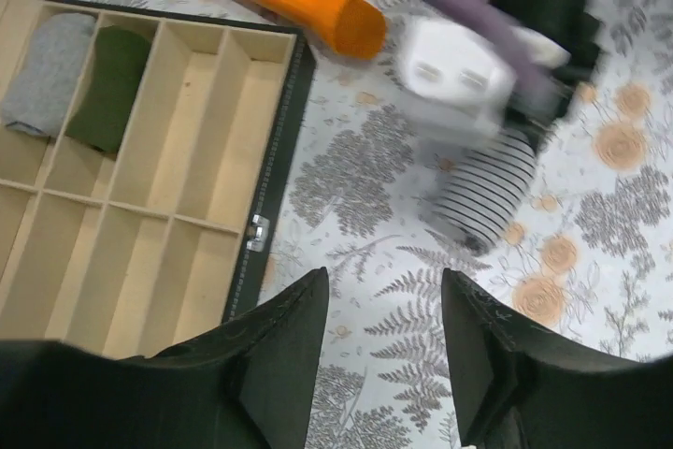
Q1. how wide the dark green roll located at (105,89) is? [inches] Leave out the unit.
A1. 1.5

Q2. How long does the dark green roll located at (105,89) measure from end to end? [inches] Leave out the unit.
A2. 4.0

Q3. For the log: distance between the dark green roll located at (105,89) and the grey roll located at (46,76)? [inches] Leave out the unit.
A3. 1.9

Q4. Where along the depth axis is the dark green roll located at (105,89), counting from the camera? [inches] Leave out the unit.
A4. 12.9

